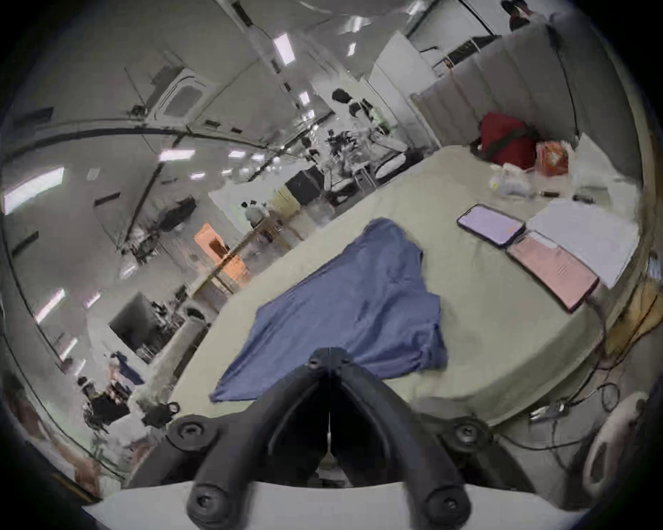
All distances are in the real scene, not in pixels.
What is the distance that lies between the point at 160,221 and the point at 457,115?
25.797 feet

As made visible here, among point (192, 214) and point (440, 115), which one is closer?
point (440, 115)

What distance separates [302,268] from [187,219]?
8323 millimetres

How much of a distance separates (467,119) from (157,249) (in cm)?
966.8

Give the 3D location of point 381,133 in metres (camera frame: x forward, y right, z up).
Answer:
(2.168, 0.637, 1.694)

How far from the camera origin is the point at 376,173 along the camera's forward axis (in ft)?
8.211

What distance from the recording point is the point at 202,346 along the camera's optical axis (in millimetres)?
1074

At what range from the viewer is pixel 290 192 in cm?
799.5

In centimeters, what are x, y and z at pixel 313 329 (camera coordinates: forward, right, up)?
(46.2, -4.4, -15.3)

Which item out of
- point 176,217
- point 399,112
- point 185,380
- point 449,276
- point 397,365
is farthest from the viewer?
point 176,217

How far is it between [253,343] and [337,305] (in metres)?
0.323

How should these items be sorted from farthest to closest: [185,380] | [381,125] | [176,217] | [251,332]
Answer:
[176,217]
[381,125]
[185,380]
[251,332]

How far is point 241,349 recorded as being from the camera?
22.76 inches

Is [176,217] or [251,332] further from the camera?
[176,217]

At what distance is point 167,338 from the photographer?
4.733m

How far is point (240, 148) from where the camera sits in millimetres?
6878

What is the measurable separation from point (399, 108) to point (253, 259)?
6.399 m

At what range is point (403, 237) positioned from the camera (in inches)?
19.18

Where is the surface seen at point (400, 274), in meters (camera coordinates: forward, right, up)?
(0.399, 0.143, -0.020)

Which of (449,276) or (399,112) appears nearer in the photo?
(449,276)

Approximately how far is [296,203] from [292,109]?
166.15 inches

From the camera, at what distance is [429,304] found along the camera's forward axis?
0.967ft

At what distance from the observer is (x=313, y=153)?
11.385 ft
